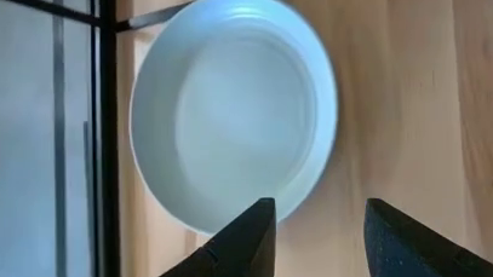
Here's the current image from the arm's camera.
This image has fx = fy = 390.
> how far is the grey plate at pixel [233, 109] in front of gripper along the direction its pointing
around 0.231 meters
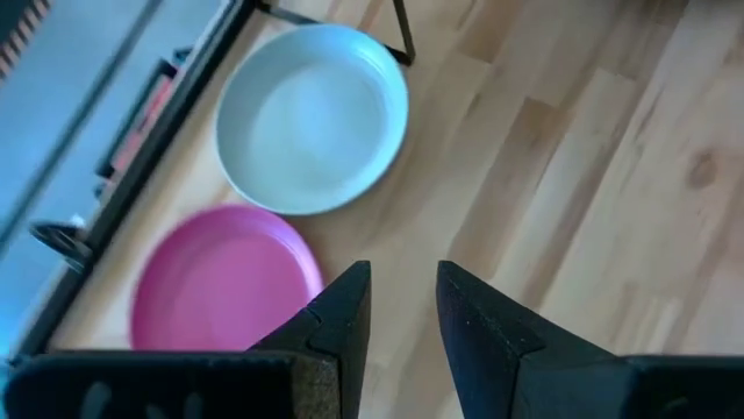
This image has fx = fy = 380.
> how far is the light grey plate at pixel [310, 116] in front of gripper along the direction its pointing
around 0.300 meters
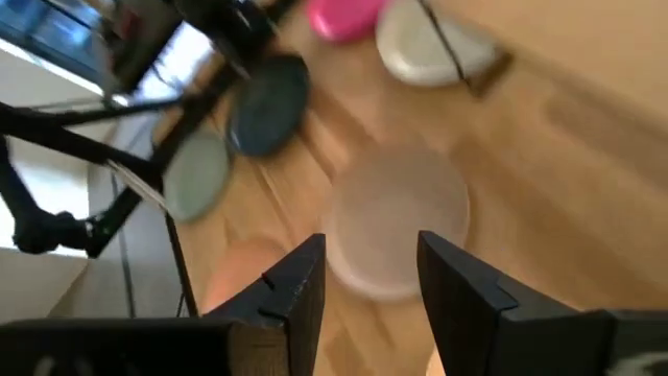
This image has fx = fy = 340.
> how far is the beige plate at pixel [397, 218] in front of gripper along the direction its pointing
around 0.270 meters
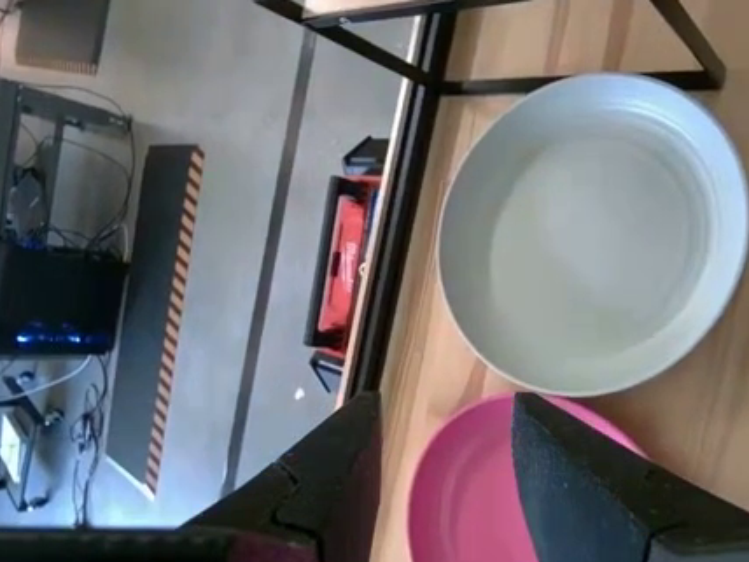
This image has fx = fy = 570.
> how far is the light grey plate at pixel [592, 228] in front of gripper along the direction its pointing
around 0.263 meters
